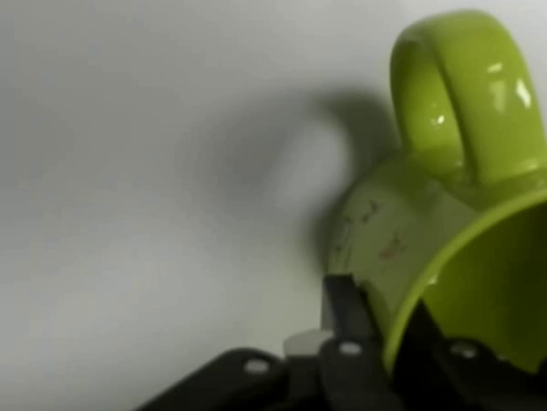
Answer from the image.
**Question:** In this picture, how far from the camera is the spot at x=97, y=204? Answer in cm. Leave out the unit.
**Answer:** 21.2

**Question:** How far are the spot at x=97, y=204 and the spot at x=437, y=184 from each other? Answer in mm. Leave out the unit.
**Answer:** 110

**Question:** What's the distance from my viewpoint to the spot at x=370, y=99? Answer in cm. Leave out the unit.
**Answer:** 21.4

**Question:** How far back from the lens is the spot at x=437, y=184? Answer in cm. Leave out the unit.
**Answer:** 15.4

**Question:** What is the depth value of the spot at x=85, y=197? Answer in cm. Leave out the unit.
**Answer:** 21.1

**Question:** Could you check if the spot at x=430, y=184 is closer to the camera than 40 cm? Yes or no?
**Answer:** Yes.

